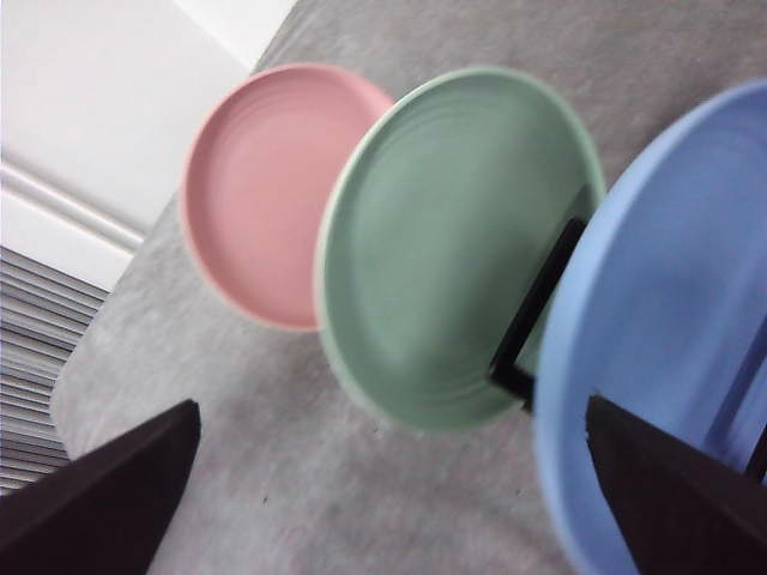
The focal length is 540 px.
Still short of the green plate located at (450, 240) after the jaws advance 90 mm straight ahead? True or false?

True.

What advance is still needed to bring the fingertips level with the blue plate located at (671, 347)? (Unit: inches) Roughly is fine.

4 in.

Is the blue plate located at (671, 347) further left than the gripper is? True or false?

False.

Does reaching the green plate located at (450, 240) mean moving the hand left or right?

Right.

